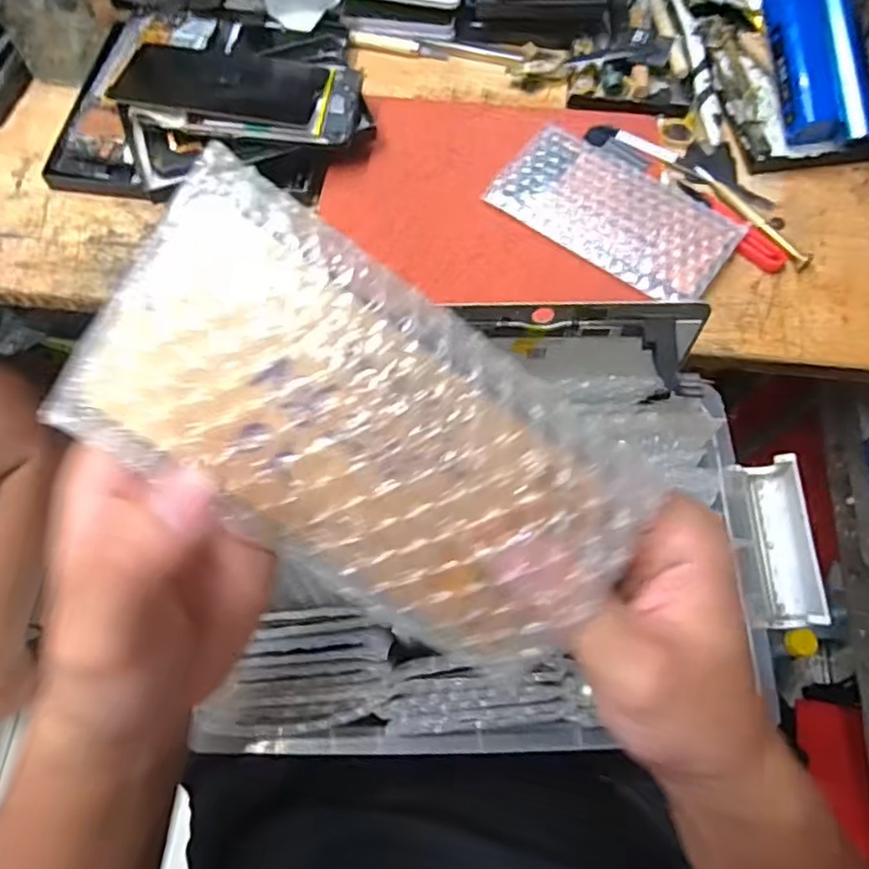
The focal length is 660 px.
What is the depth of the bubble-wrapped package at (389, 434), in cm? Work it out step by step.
Endpoints: (127, 272), (610, 593)
Real size: about 17.4 cm
Size in the image = sqrt((610 - 127)^2 + (593 - 272)^2) = 580 px
Distance = focal length * real size / size in the image = 660 * 17.4 / 580 = 19.8 cm
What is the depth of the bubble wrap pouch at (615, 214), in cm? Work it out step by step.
Endpoints: (513, 158), (717, 275)
Real size: about 17.3 cm
Size in the image = sqrt((717 - 513)^2 + (275 - 158)^2) = 235 px
Distance = focal length * real size / size in the image = 660 * 17.3 / 235 = 48.6 cm
